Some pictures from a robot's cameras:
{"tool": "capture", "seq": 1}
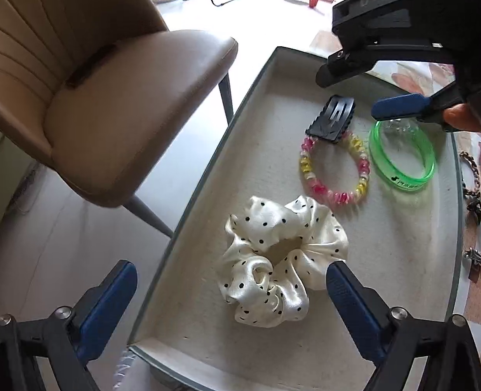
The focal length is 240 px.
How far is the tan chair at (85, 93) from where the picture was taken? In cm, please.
43.7 cm.

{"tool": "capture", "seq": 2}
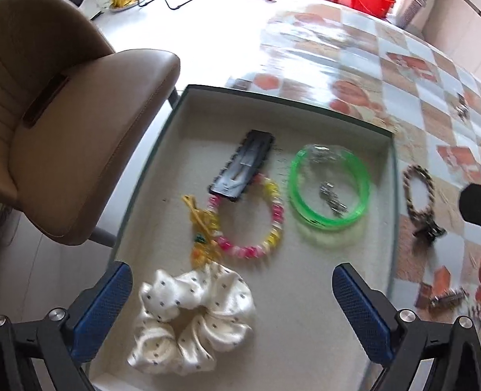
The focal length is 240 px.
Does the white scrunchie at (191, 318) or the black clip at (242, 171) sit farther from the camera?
The black clip.

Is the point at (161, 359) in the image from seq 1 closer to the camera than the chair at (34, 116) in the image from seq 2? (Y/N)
Y.

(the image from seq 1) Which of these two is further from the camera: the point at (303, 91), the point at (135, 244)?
The point at (135, 244).

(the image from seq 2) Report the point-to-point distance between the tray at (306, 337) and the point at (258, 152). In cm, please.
16.3 cm.

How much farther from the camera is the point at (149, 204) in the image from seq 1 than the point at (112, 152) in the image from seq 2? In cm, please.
42.9 cm.

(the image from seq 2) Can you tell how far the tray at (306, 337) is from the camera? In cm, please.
16.5 cm.

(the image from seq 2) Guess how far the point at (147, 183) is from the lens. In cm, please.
18.7 cm.

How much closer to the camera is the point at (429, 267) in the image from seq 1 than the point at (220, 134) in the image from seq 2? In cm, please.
7.4 cm.

